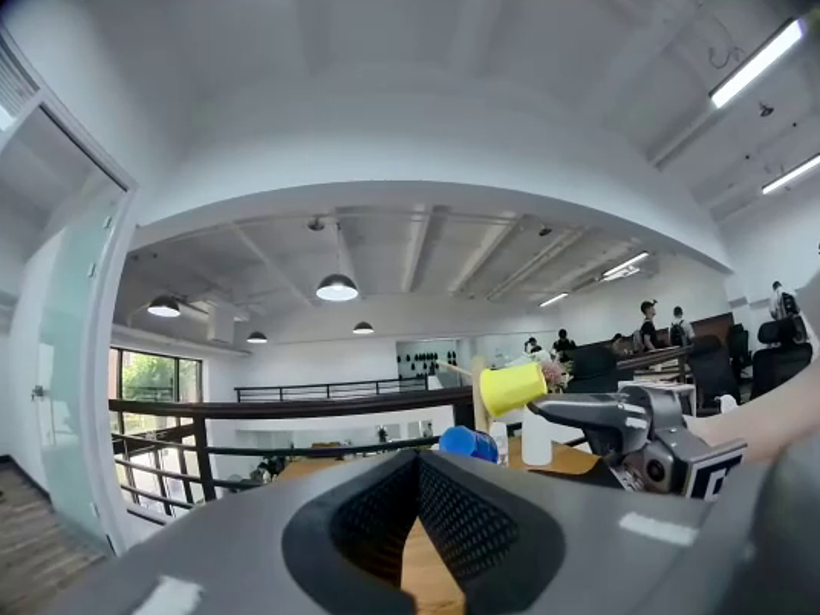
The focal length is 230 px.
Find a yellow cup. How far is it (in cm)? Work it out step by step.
Location: (508, 389)
Edge pixels: (482, 396), (542, 376)
Size in pixels = √((542 − 482)² + (396 − 376)²) = 63 px
Actual size ≈ 8.2 cm
Distance = focal length × actual size ÷ size in pixels = 230 × 8.2 ÷ 63 = 29.9 cm
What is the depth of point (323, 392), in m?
6.458
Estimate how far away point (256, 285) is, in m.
4.657
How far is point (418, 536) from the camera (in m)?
0.360
